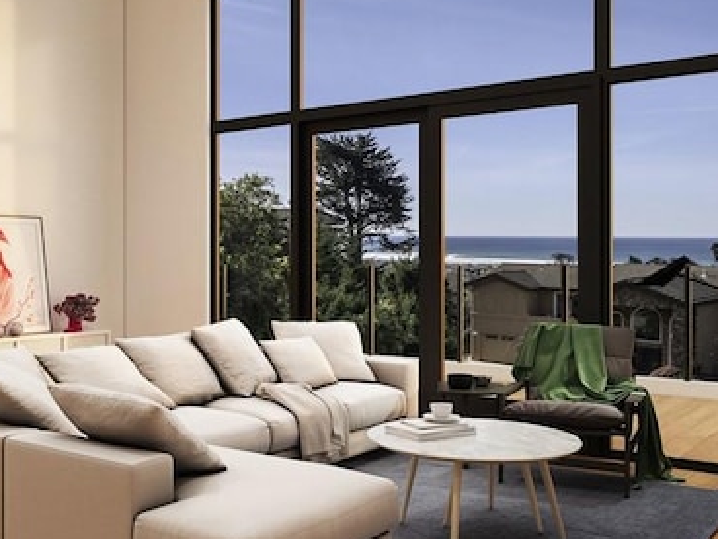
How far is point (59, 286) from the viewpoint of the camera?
7284mm

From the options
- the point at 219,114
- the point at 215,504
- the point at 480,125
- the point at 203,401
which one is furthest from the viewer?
the point at 219,114

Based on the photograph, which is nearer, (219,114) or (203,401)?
(203,401)

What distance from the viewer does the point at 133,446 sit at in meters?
3.07

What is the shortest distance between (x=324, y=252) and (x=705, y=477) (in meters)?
2.99

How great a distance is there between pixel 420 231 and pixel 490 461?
2.99 m

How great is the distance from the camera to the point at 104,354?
14.4 feet

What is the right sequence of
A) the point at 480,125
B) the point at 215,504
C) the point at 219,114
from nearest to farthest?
the point at 215,504 → the point at 480,125 → the point at 219,114

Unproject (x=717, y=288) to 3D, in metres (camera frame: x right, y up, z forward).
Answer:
(1.96, -0.10, 5.41)

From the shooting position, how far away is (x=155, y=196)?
7638 mm

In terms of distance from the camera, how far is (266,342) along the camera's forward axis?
5453mm

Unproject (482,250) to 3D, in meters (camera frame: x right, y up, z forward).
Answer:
(0.80, 0.12, 6.22)

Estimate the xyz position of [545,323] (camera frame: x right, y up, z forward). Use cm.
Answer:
(112, -32, 584)

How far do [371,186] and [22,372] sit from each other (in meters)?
3.59

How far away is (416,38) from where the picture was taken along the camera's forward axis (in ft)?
21.3

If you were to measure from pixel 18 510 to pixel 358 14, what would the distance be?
464 centimetres

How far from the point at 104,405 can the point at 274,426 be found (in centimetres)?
159

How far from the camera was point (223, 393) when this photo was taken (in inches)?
197

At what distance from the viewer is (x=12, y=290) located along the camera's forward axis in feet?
22.2

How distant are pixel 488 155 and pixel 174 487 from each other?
12.2 ft

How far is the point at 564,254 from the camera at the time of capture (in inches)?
231

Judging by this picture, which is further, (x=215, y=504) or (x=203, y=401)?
(x=203, y=401)
